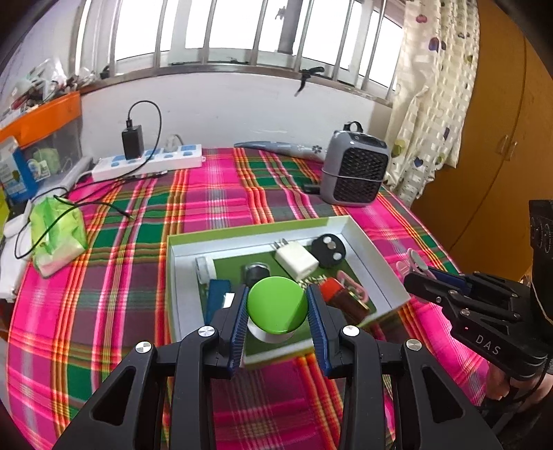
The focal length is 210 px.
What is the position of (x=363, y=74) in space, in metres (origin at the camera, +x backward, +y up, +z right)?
(-0.590, 0.610, 0.333)

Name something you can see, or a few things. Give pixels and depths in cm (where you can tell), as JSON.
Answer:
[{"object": "green tissue pack", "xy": [57, 232]}, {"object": "black key fob", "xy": [327, 250], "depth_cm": 25.7}, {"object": "open green-edged box", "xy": [363, 242], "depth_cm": 26.7}, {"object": "round green cap", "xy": [277, 306], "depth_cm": 10.8}, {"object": "white charger", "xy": [296, 260], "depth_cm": 23.1}]

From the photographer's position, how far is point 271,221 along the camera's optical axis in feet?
1.01

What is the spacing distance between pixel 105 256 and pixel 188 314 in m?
0.14

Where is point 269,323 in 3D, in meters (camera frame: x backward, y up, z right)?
(-0.103, -0.045, -0.003)

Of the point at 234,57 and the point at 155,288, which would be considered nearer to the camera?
the point at 155,288

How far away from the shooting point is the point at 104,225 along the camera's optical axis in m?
0.24

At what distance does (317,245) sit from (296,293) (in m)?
0.16

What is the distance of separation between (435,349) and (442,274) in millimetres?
128

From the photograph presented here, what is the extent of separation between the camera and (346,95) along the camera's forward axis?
23.25 inches

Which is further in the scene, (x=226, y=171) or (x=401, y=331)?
(x=226, y=171)

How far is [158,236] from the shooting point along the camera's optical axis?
24.9 centimetres

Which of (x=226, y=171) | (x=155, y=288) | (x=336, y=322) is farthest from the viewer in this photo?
(x=226, y=171)

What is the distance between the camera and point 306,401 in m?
0.14

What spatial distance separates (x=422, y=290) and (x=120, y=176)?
50.0 centimetres

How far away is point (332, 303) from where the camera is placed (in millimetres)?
194

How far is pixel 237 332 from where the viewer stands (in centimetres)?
8.2

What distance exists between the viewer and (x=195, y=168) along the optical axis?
0.40 m
